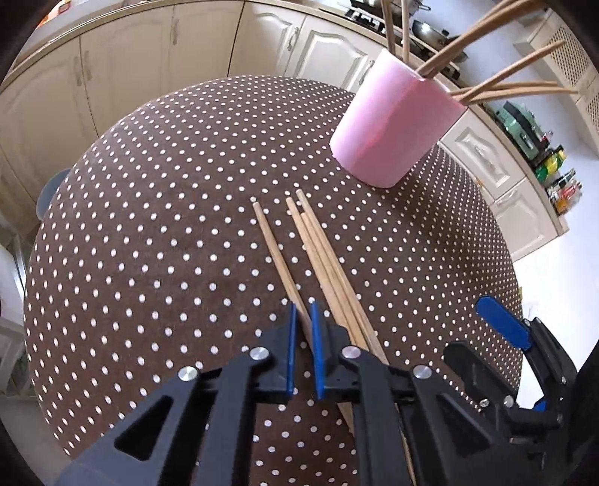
* **camera range to the spot at 409,273:** 16.3 cm.
* **greater camera distance (the spot at 271,160, the spot at 139,243):** The spot at 271,160.
* **depth at the spot at 189,358:** 9.7 cm.
* **the spot at 308,167 depth value:** 17.7 cm.
* **the spot at 349,199 camera depth:** 17.5 cm.
* **the spot at 409,273 → the spot at 271,160 length:** 13.8 cm.
* **the spot at 261,264 depth estimate:** 13.0 cm.
